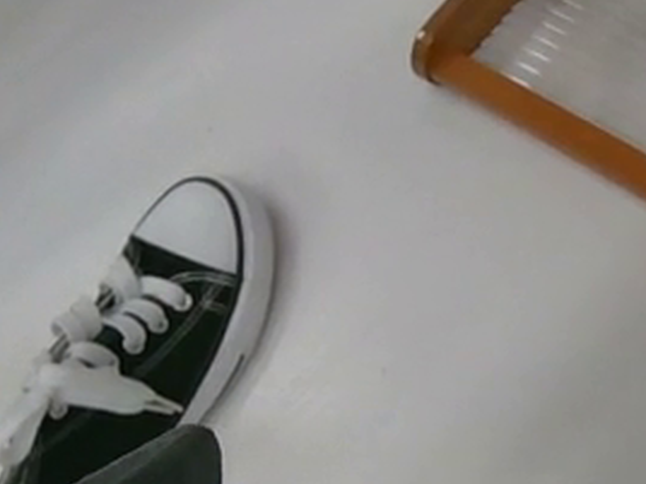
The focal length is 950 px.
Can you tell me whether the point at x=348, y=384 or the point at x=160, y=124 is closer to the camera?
point at x=348, y=384
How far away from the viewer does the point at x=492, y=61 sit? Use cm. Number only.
56.1
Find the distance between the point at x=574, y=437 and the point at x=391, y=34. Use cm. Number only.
28.2
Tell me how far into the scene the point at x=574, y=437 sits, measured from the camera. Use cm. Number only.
44.3
